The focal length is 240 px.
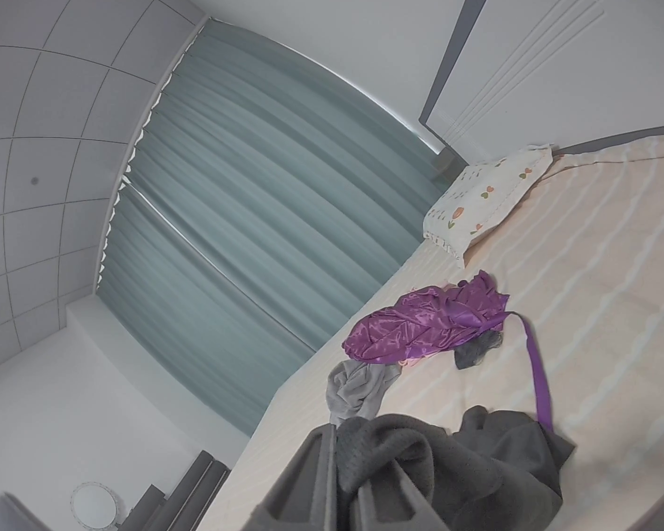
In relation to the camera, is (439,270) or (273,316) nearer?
(439,270)

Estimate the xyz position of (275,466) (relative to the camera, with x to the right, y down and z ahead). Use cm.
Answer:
(-20.0, 67.5, 64.5)

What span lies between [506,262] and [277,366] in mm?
2027

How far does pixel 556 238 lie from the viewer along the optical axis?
1.199ft

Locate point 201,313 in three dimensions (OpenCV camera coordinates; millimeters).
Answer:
(-1216, 420, 2079)

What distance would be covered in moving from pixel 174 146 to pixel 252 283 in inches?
54.12

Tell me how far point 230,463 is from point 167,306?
5.984 ft

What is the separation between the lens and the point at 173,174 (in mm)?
1847

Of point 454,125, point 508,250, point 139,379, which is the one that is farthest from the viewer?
point 139,379

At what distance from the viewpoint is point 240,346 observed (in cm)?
206.8

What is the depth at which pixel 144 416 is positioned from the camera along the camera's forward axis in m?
2.014

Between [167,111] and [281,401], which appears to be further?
[167,111]

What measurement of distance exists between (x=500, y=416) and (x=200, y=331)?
8.074 feet

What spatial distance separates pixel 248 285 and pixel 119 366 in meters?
1.909

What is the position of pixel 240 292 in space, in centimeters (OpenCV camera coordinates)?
(-76.2, 21.5, 194.7)

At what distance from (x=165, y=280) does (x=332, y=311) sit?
1.654 meters

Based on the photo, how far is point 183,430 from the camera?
6.530 feet

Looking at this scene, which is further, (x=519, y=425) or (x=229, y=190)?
(x=229, y=190)

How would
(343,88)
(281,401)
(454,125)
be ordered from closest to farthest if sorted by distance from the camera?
(454,125)
(281,401)
(343,88)

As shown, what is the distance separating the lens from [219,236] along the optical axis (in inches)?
73.91

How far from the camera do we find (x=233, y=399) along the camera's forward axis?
7.418 feet

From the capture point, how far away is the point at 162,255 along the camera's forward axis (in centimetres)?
204.1

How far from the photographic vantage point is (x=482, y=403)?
10.70 inches
